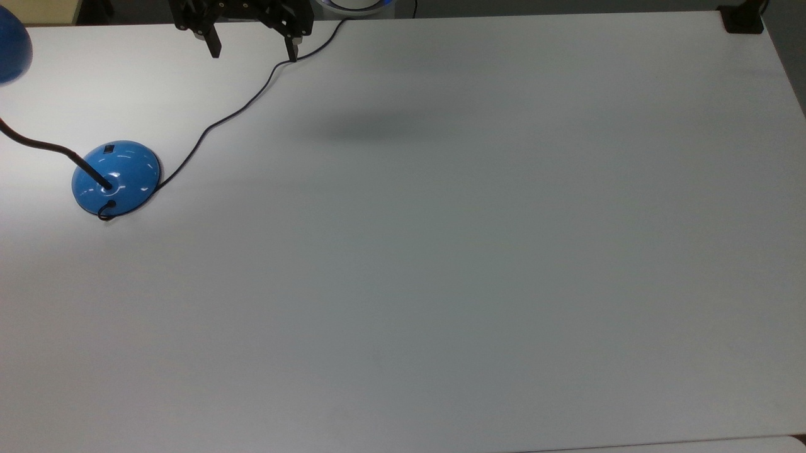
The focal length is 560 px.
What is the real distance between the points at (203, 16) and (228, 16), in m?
0.025
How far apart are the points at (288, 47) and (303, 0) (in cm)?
6.2
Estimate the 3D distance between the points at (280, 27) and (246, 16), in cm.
3.7
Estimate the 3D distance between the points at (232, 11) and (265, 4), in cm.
4.0
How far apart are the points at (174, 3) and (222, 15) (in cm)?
4.9
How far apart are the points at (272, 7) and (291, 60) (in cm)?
6.2
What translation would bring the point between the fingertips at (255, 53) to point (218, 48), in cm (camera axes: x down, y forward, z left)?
-0.6, -0.3, 4.3
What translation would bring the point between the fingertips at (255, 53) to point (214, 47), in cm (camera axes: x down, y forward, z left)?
-0.3, -1.5, 4.4
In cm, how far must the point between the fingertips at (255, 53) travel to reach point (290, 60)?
4.7
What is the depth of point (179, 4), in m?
0.595
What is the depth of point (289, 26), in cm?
62.2
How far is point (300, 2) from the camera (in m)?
0.585
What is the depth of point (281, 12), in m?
0.615
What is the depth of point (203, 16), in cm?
60.2
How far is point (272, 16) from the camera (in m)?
0.603
